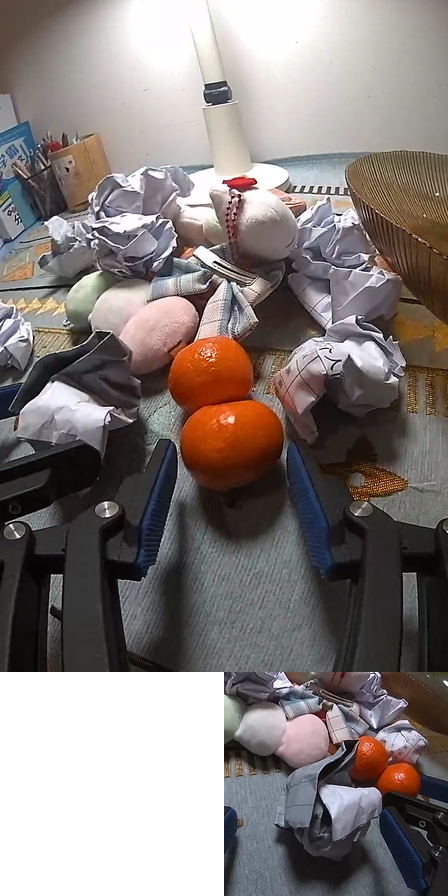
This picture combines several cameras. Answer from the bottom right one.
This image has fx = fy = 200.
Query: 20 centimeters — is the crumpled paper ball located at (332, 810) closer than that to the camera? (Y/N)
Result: Y
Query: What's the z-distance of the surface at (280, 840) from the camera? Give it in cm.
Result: 13.1 centimeters
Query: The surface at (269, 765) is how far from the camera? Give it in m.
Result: 0.159 meters
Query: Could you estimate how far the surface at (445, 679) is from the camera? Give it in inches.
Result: 13.9 inches
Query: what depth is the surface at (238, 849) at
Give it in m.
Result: 0.116 meters
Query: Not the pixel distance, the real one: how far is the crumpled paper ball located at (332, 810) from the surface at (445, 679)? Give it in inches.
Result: 16.7 inches
